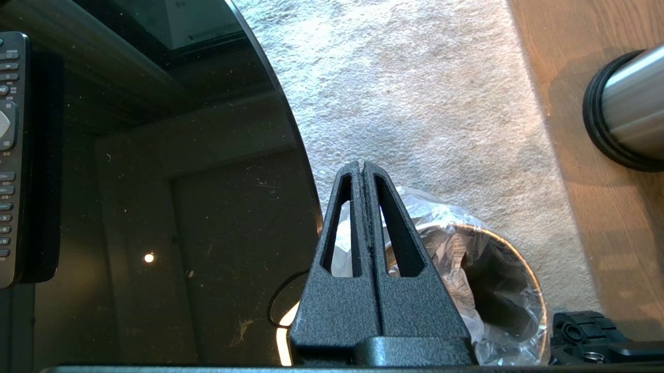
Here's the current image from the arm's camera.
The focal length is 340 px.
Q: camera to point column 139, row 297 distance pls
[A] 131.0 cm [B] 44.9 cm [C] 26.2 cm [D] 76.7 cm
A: C
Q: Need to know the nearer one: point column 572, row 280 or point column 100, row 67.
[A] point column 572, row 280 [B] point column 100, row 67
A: B
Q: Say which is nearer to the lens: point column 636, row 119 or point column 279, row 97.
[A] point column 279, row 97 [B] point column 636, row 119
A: A
